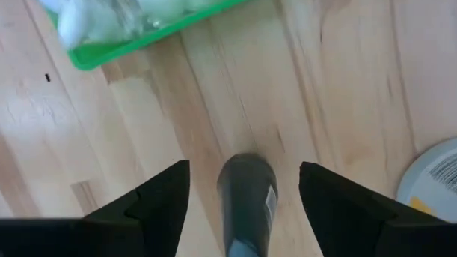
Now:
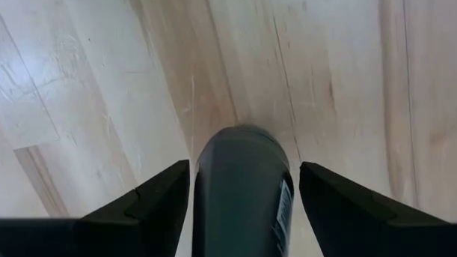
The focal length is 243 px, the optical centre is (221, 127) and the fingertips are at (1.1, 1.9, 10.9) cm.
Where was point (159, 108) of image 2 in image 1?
[171, 151]
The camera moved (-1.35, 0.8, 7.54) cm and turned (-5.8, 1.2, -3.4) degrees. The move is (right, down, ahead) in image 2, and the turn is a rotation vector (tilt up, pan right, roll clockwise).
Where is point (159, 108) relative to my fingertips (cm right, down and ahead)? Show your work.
Match in image 1: (171, 151)
Lens distortion: small
With the camera's turn undone = (171, 151) rotated by (5.8, -1.2, 3.4) degrees = (165, 123)
Disparity in y = 123 − 108 = 15 px
Pixels from centre = 123 − 127 = -4 px
Depth = (focal length × move down − pixels from centre × move ahead) ÷ disparity = (243 × 0.8 − (-4) × 7.54) ÷ 15 = (194.4 − (-30.16)) ÷ 15 = 224.56 ÷ 15 = 15.0 cm
Right of the camera = (x − centre x) × depth ÷ focal length = (159 − 221) × 15.0 ÷ 243 = -3.8 cm
Down from the camera = (y − centre y) × depth ÷ focal length = (108 − 127) × 15.0 ÷ 243 = -1.2 cm
From the fingertips = (right, down, depth) − fingertips = (-3.8, -1.2, 15.0) − (1.1, 1.9, 10.9) = (-4.9, -3.1, 4.1) cm
Between the fingers? no
